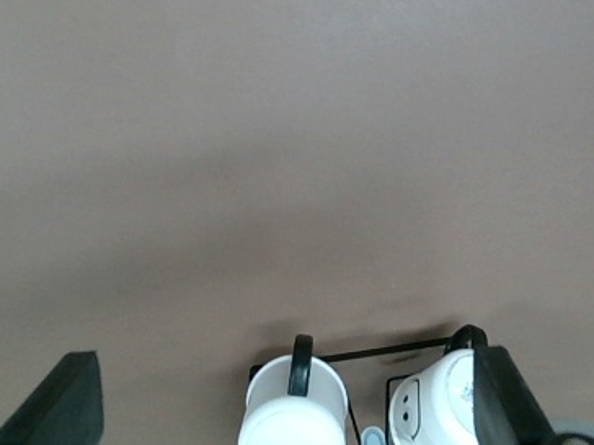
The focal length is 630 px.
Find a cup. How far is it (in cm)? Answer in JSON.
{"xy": [291, 432], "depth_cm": 49.6}
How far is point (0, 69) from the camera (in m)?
0.608
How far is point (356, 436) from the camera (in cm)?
64.7
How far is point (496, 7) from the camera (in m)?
0.609
